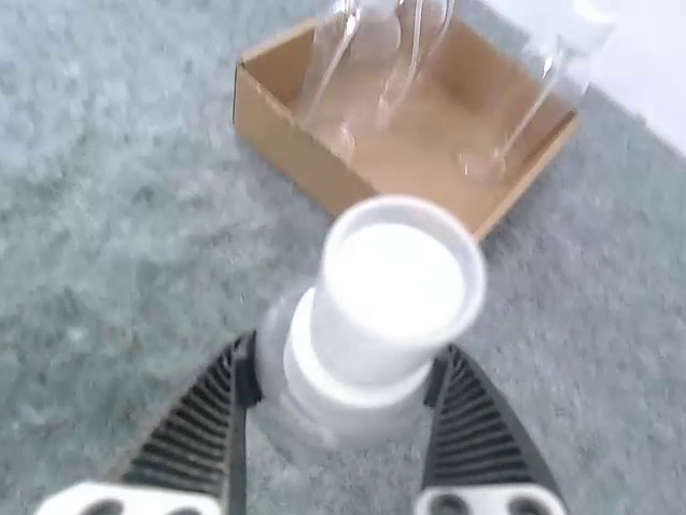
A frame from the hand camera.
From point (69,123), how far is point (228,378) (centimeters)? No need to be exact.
Around 24cm.
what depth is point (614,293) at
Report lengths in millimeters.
That's 330mm.
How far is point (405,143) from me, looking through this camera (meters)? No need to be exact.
About 0.35m from the camera.
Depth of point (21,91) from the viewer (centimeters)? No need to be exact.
It's 29cm away.
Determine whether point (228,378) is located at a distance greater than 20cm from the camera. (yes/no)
no
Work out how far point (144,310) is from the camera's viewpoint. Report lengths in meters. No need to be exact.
About 0.23m from the camera.
